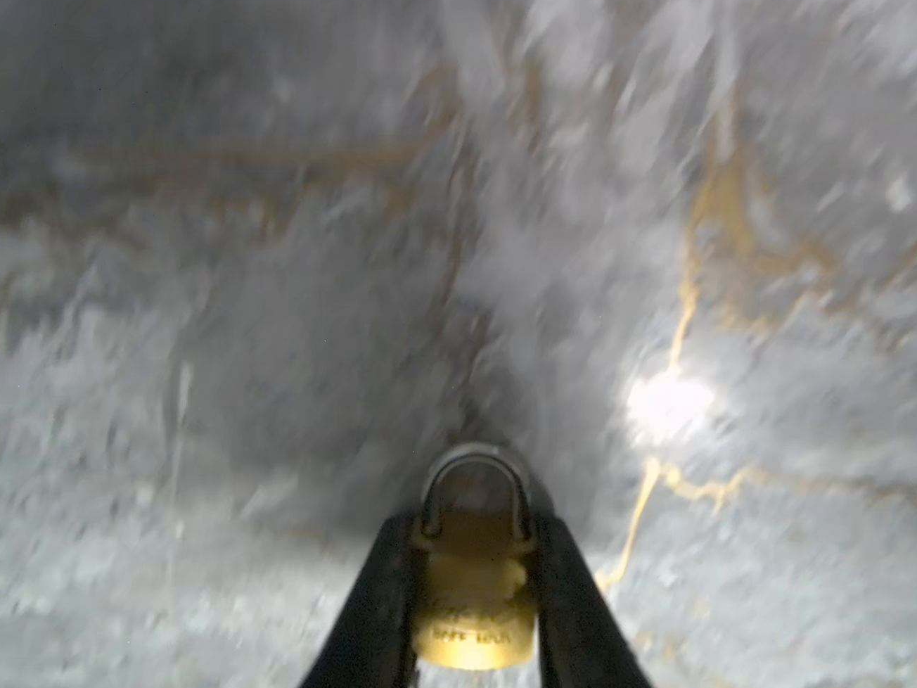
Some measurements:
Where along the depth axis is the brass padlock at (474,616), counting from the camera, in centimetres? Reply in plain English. From the viewpoint of this photo, the brass padlock at (474,616) is 8 centimetres away.
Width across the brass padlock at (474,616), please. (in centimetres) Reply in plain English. The brass padlock at (474,616) is approximately 2 centimetres in width.
